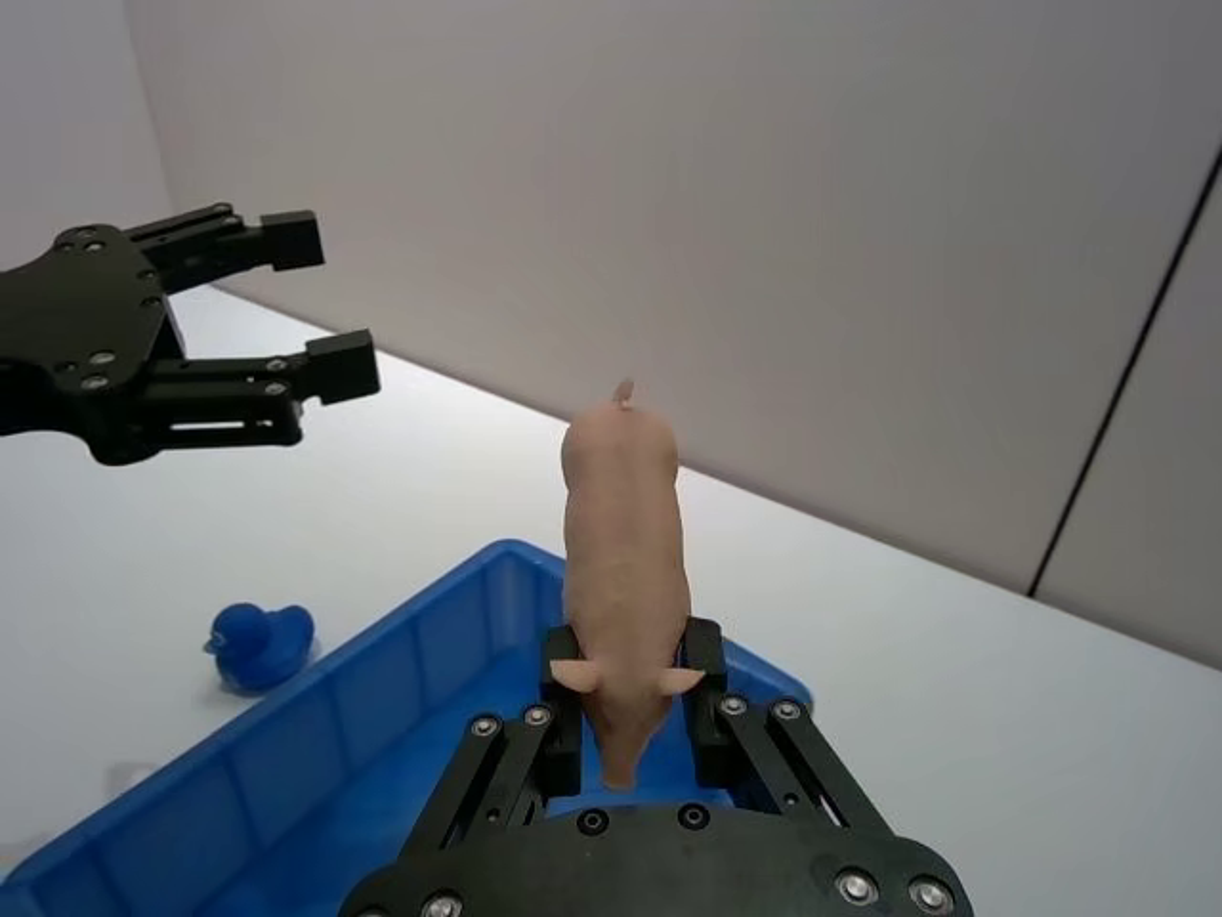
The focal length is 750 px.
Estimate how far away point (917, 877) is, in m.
0.10
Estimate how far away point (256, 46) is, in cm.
68.9
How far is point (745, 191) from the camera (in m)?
0.49
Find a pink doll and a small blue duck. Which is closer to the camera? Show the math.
Pink doll: pixel (621, 518), depth ≈ 16.4 cm
Small blue duck: pixel (258, 644), depth ≈ 37.8 cm
Comparison: 16.4 < 37.8
Closer: pink doll
